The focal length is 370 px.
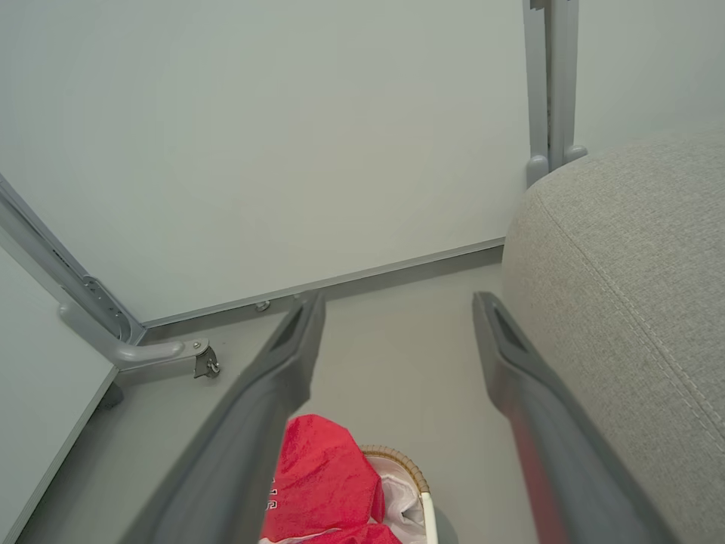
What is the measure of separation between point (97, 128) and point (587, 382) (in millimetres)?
770

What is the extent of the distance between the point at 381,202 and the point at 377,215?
0.030 metres

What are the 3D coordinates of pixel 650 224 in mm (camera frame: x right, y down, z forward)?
(220, -36, 266)

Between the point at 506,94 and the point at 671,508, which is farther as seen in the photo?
the point at 506,94

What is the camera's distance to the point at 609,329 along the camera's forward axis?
247 millimetres

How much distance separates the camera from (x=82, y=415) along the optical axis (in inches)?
27.01

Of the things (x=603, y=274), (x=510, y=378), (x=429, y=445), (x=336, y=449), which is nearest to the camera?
(x=510, y=378)

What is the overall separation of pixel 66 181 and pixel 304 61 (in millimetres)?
484

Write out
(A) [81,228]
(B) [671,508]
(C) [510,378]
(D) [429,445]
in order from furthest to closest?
(A) [81,228]
(D) [429,445]
(B) [671,508]
(C) [510,378]

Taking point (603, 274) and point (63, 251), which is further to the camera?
point (63, 251)

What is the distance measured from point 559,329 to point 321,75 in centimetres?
49.8

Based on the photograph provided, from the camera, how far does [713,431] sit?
0.566 feet

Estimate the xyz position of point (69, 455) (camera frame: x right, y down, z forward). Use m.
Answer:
(-0.576, 0.362, 0.735)

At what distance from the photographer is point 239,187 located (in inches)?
26.78

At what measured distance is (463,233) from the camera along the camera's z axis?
72.5cm

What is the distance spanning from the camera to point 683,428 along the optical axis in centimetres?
18.6

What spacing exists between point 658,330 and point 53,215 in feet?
3.056

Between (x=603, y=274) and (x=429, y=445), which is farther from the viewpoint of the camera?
(x=429, y=445)

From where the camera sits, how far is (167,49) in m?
0.548

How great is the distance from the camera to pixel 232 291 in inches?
32.45

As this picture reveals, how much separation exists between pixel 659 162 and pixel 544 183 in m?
0.106

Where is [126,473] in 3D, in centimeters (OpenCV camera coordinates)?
(-41.5, 35.5, 66.0)

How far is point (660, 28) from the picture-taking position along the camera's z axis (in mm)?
501
